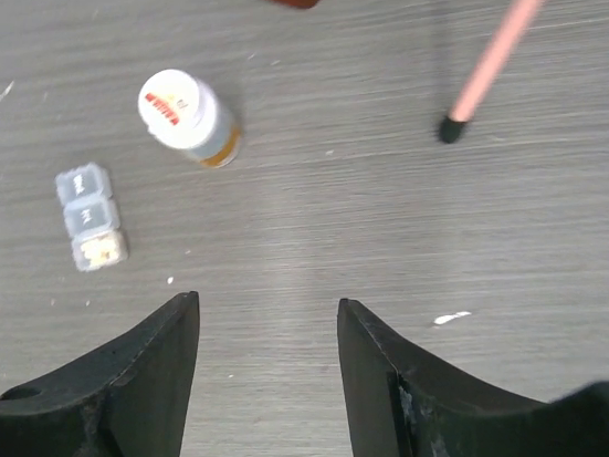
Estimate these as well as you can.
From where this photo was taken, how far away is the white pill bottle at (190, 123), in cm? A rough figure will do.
Approx. 31 cm
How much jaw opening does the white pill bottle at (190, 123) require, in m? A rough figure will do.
Approx. 0.05 m
